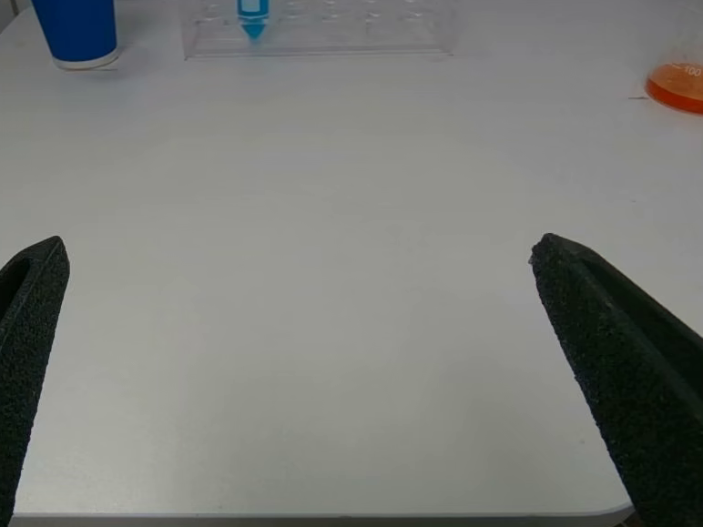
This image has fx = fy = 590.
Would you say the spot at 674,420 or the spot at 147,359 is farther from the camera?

The spot at 147,359

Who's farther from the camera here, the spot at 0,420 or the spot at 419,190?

The spot at 419,190

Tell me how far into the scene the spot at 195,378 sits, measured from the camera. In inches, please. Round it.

10in

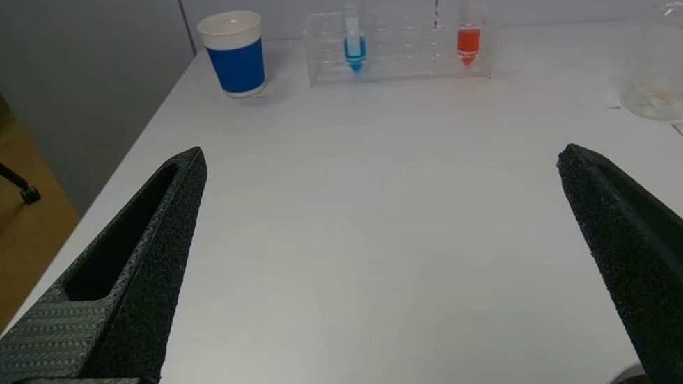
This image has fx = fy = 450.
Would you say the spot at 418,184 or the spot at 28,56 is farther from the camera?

The spot at 28,56

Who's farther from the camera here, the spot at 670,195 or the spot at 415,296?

The spot at 670,195

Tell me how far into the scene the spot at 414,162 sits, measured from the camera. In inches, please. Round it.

18in

